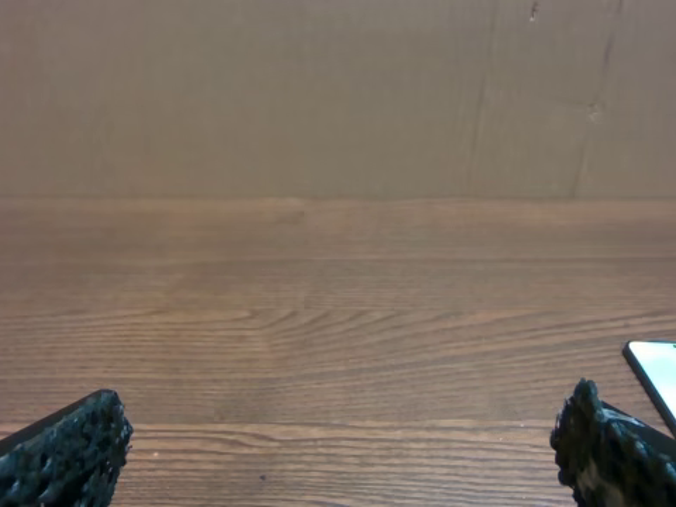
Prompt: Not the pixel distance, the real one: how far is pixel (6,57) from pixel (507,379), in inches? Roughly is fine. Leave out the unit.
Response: 26

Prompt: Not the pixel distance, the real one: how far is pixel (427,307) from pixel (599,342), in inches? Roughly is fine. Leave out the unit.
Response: 6

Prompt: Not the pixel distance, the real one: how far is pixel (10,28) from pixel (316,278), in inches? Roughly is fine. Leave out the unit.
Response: 18

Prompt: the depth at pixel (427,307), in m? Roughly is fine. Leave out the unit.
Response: 0.41

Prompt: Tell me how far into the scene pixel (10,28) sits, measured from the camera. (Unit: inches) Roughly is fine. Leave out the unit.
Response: 21

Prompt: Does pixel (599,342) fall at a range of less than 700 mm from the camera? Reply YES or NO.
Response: YES.

